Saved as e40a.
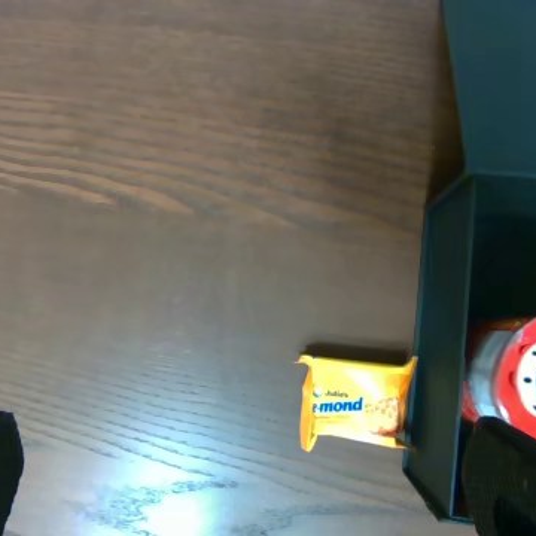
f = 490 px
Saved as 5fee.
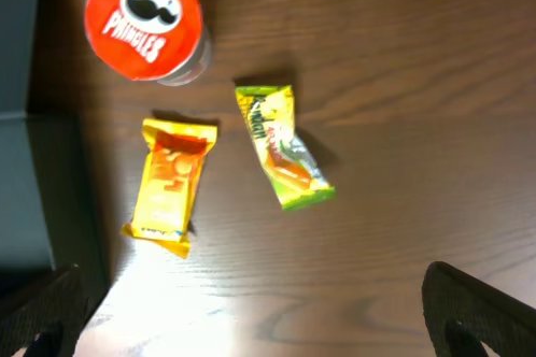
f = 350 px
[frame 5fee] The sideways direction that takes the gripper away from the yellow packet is right.
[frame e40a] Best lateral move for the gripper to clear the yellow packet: left.
